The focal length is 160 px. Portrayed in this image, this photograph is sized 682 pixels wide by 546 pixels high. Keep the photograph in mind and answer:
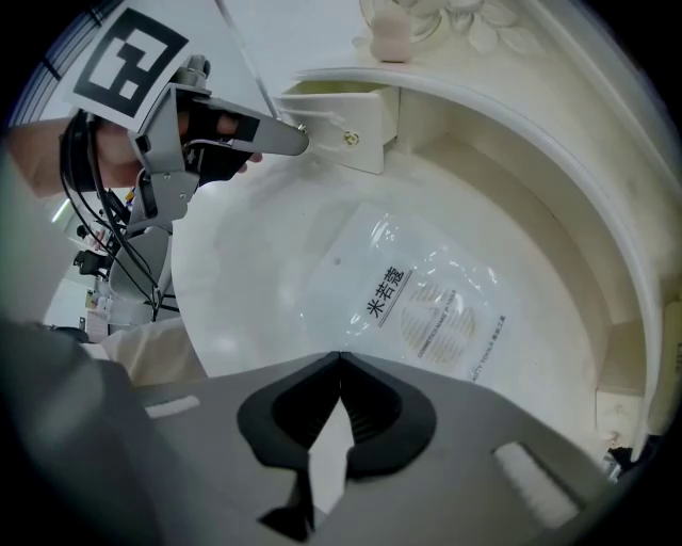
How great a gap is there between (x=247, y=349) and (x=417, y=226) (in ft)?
0.54

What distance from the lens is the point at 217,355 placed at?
0.11 meters

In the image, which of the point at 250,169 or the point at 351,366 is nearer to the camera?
the point at 351,366

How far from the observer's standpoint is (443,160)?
5.48 inches

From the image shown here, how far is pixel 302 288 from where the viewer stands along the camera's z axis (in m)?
0.12

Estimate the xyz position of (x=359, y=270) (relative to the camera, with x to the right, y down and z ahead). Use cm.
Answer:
(1.3, -0.1, 11.3)

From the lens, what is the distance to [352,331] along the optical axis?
0.10m

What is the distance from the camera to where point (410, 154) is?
0.15 metres

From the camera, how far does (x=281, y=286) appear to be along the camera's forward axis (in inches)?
4.80

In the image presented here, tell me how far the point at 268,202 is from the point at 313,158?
0.253 ft

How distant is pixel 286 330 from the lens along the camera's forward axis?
4.34 inches

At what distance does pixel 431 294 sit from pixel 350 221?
82 mm

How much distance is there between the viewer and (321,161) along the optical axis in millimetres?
164

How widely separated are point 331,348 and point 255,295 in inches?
2.96

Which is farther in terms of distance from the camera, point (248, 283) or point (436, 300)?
point (248, 283)

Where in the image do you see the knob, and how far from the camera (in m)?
(351, 139), 0.122 m

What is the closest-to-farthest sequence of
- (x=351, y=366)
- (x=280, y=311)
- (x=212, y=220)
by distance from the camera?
(x=351, y=366) → (x=280, y=311) → (x=212, y=220)

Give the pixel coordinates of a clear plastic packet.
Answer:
(411, 294)

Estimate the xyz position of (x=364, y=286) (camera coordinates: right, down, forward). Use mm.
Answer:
(16, 10, 109)
